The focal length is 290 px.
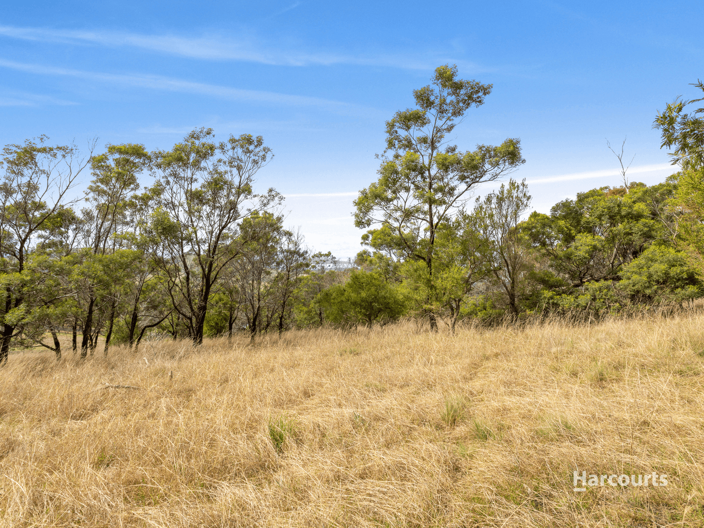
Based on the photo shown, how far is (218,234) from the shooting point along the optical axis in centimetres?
1307

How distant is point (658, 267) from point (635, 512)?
16537mm

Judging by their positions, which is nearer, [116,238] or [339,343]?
[339,343]

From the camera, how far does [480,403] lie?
4.00 meters

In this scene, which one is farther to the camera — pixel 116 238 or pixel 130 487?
pixel 116 238

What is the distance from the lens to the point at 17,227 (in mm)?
11148

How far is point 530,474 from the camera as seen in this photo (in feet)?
8.27

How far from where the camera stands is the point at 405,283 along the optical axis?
41.8 feet

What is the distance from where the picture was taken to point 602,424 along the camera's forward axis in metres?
3.01

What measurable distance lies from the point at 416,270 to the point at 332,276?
1756 cm

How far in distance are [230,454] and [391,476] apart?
1858 mm

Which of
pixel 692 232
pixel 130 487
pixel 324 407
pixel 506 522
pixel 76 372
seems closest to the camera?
pixel 506 522

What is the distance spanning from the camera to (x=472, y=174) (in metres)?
12.8

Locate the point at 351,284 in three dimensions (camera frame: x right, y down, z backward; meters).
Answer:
(-0.02, 1.14, -16.38)

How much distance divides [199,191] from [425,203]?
10202mm

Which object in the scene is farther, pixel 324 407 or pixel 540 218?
pixel 540 218

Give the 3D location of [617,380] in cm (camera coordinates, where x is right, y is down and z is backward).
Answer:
(385, 170, -419)

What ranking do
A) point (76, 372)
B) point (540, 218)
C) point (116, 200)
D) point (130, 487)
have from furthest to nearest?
point (540, 218)
point (116, 200)
point (76, 372)
point (130, 487)

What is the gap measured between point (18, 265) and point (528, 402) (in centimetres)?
1588

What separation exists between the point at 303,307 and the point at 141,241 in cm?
1306

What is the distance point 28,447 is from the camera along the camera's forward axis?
11.9 feet

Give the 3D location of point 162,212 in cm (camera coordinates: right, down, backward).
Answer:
(-762, -209, -1161)

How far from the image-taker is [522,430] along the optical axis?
3113 mm
